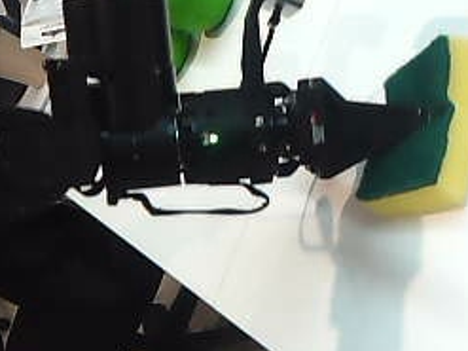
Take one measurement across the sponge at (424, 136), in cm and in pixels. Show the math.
True span ~ 11.0 cm
Opposite edges: (407, 214), (447, 36)
Span in the image = sqrt((447 - 407)**2 + (214 - 36)**2) = 182 px
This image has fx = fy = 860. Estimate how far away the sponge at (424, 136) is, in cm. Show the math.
Depth = focal length * true span / span in the image = 860 * 11.0 / 182 = 52.0 cm
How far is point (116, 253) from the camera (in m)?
1.894
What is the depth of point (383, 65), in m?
0.619
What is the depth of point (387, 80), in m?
0.572
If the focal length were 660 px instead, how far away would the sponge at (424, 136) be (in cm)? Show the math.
Depth = focal length * true span / span in the image = 660 * 11.0 / 182 = 39.9 cm
